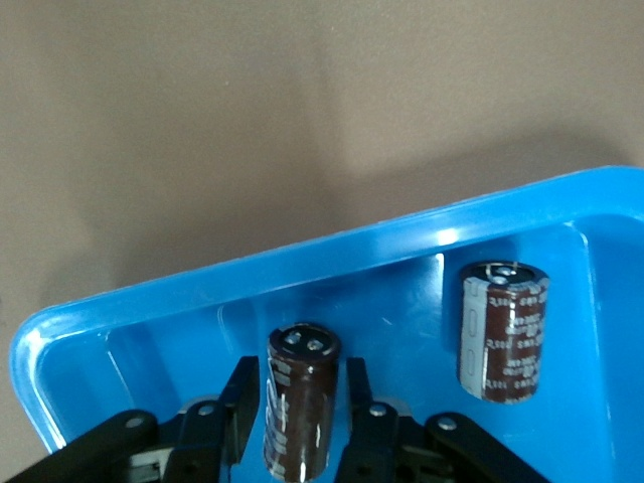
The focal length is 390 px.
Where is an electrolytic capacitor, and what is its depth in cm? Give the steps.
Location: (303, 404)
Edges: (266, 401), (334, 404)
Size in the image = sqrt((334 - 266)^2 + (404 - 401)^2) = 68 px
Real size: about 2.5 cm
Depth = focal length * real size / size in the image = 390 * 2.5 / 68 = 14.3 cm
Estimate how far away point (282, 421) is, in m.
0.143
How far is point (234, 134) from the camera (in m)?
0.153
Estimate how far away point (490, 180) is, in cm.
14.9
